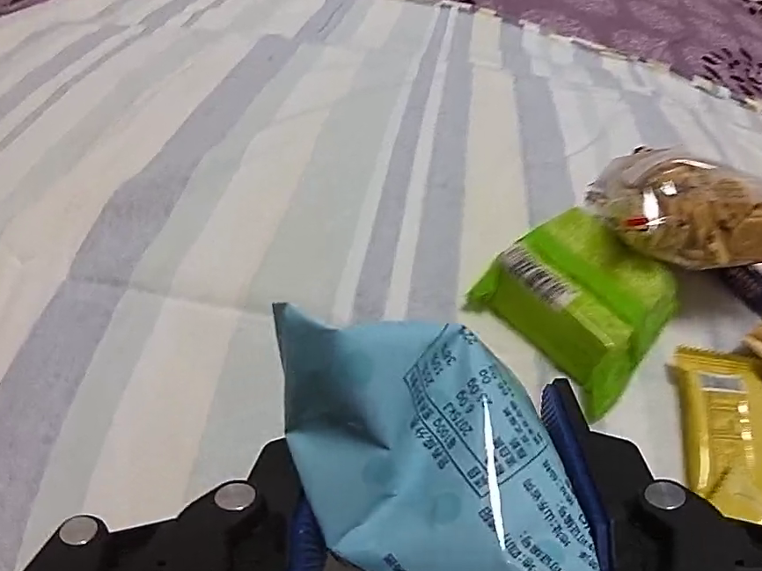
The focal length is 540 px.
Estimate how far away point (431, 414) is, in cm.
8.2
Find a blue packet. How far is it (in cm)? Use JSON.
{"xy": [429, 466], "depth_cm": 7.8}
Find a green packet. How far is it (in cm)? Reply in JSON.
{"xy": [585, 299], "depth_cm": 19.2}
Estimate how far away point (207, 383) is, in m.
0.169
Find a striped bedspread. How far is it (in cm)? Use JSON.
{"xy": [9, 307], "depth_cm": 16.6}
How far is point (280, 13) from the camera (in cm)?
48.3
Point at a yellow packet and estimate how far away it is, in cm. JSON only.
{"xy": [732, 406], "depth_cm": 18.5}
